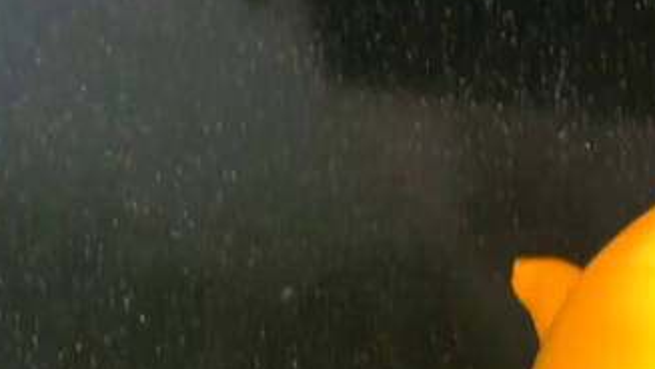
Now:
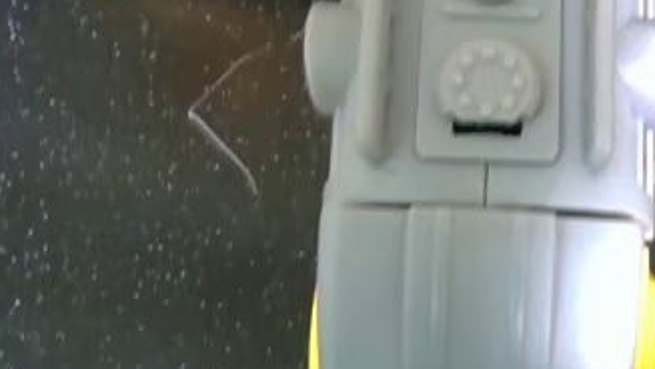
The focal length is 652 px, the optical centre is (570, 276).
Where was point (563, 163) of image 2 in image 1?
out of view
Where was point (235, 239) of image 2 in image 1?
out of view
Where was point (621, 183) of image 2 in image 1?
out of view
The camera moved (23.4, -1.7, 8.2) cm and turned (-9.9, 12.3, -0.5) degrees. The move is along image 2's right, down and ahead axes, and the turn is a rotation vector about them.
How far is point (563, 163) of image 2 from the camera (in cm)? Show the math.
In image 1: out of view, so can't triangulate
Depth ≈ 7.8 cm
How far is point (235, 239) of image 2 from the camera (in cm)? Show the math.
In image 1: out of view, so can't triangulate
Depth ≈ 14.2 cm
